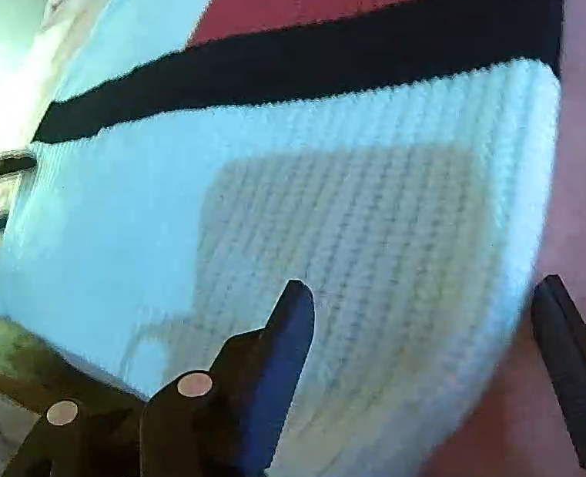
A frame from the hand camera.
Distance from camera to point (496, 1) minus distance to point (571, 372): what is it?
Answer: 6.3 cm.
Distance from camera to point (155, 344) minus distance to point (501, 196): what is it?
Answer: 6.6 cm.
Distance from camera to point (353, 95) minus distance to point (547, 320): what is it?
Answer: 7.0 cm.
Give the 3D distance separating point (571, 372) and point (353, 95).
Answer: 11.9 cm.
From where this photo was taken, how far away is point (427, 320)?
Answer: 11.7 cm.
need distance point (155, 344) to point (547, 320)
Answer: 14.4 cm.
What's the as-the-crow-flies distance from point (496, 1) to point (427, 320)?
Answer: 11.3 cm.
